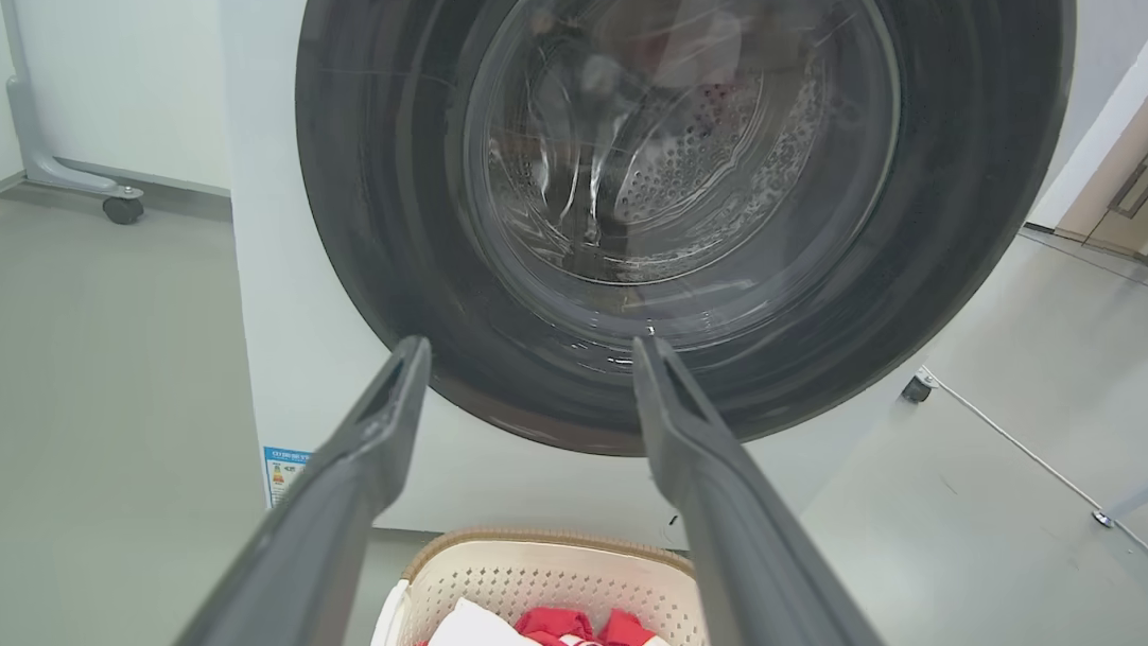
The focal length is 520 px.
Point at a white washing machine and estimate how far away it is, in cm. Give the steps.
Pixel: (689, 136)
Endpoints: (236, 239), (1010, 239)
Span in the image = 1010 - 236 = 774 px
True span: about 56.3 cm
Depth = focal length * true span / span in the image = 520 * 56.3 / 774 = 37.8 cm
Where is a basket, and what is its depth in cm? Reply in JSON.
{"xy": [514, 571], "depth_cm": 51.1}
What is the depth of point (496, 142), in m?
0.36
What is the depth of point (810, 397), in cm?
45.6
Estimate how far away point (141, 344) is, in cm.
74.2
